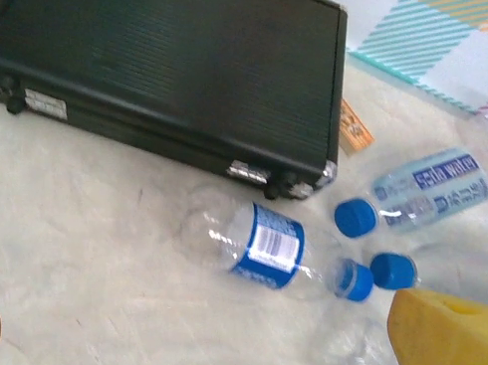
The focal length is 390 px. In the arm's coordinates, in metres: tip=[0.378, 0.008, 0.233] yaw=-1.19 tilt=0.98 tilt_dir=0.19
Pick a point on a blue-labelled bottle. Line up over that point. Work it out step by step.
Blue-labelled bottle: pixel (448, 182)
Where the gripper would land: (111, 356)
Offset right in the picture ≈ 0.273 m
Offset up in the picture ≈ 0.133 m
Picture right, in the arm's axes = (cos(yaw), sin(yaw)) = (cos(-1.19), sin(-1.19)) = (0.372, -0.928)
Picture up, in the arm's axes = (-sin(yaw), cos(yaw)) = (0.928, 0.372)
Move = offset right * picture right + offset up * picture up = 0.273 * (0.372, -0.928) + 0.133 * (0.928, 0.372) = (0.225, -0.204) m
Target = tip + move = (0.378, 0.008) + (0.225, -0.204) = (0.603, -0.196) m
Length of the move = sqrt(0.225^2 + (-0.204)^2) = 0.304 m
Lined up before moving (within 0.02 m)? 0.304 >= 0.02, so no
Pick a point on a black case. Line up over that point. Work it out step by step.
Black case: pixel (125, 34)
Where the gripper would land: (111, 356)
Offset right in the picture ≈ -0.015 m, after correcting for the viewing angle (in raw pixels, the point is right of the landing spot)
Offset up in the picture ≈ 0.226 m
Picture right, in the arm's axes = (cos(yaw), sin(yaw)) = (cos(-1.19), sin(-1.19)) = (0.372, -0.928)
Picture up, in the arm's axes = (-sin(yaw), cos(yaw)) = (0.928, 0.372)
Move = offset right * picture right + offset up * picture up = -0.015 * (0.372, -0.928) + 0.226 * (0.928, 0.372) = (0.204, 0.098) m
Target = tip + move = (0.378, 0.008) + (0.204, 0.098) = (0.582, 0.106) m
Length of the move = sqrt(0.204^2 + 0.098^2) = 0.226 m
Lined up before moving (within 0.02 m)? 0.226 >= 0.02, so no
